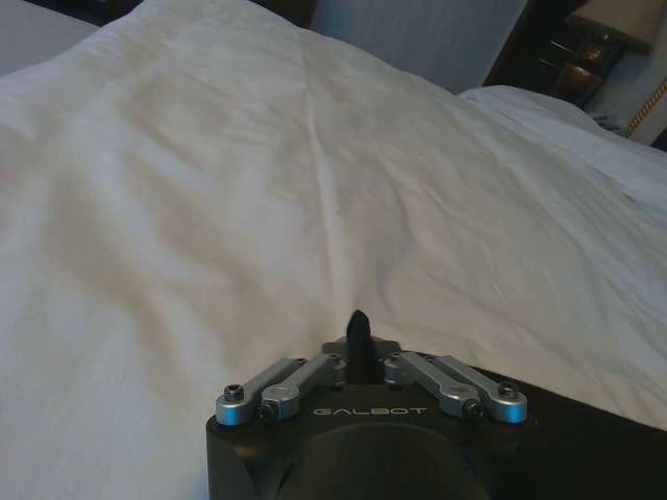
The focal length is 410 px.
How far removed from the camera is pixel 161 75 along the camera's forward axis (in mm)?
476

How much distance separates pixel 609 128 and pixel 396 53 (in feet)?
5.86

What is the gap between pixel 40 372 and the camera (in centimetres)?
16.0

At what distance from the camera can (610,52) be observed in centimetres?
211.6

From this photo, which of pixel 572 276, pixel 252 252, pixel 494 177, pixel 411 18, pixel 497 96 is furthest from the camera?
pixel 411 18

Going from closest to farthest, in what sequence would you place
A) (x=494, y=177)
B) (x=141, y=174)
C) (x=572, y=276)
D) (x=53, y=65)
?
(x=141, y=174)
(x=53, y=65)
(x=572, y=276)
(x=494, y=177)

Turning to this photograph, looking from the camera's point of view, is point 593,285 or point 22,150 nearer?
point 22,150

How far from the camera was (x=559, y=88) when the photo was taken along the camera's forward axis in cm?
224.1

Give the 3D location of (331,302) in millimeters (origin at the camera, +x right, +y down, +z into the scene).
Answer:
(-2, 29, 254)

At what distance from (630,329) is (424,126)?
18.15 inches

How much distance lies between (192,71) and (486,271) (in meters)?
0.44

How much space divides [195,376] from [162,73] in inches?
16.95

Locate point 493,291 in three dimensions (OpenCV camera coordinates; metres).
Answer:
(0.138, 0.031, 0.361)

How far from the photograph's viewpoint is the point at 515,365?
280mm

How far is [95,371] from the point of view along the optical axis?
16.8 cm

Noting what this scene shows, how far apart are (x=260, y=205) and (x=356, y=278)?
0.10m

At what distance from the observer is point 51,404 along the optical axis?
153 millimetres

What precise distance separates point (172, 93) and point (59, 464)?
0.40m

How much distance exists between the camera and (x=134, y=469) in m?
0.15

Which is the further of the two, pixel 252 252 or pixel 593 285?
pixel 593 285

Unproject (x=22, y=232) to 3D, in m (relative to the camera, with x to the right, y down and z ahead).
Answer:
(-0.163, -0.012, 0.212)

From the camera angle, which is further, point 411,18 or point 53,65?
point 411,18

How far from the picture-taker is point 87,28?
41.98 inches
